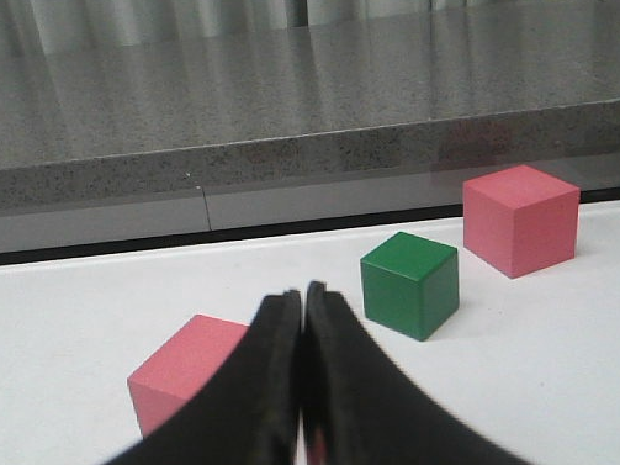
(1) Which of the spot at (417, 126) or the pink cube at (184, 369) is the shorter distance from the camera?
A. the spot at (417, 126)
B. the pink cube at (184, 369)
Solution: B. the pink cube at (184, 369)
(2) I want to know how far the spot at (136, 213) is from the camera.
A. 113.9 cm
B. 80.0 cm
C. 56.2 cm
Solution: C. 56.2 cm
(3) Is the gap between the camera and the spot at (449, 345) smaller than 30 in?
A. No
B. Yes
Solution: B. Yes
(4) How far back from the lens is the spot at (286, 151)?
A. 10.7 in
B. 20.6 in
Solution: B. 20.6 in
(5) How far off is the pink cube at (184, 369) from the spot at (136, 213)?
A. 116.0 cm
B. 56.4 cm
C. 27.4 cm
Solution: C. 27.4 cm
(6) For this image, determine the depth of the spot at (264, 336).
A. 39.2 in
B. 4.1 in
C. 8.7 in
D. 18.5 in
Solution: B. 4.1 in
